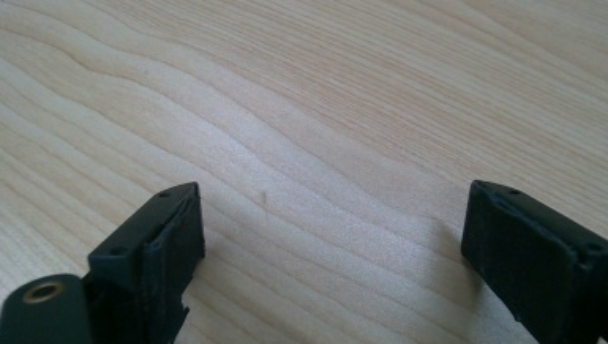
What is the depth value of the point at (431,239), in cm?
~10.6 centimeters.
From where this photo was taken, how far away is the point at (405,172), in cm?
~11.9 centimeters.
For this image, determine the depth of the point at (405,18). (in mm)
~161 millimeters.
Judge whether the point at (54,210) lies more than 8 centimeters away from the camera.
Yep.
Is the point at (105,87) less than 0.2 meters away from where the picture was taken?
Yep.
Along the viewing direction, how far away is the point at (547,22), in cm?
~16.1 centimeters.
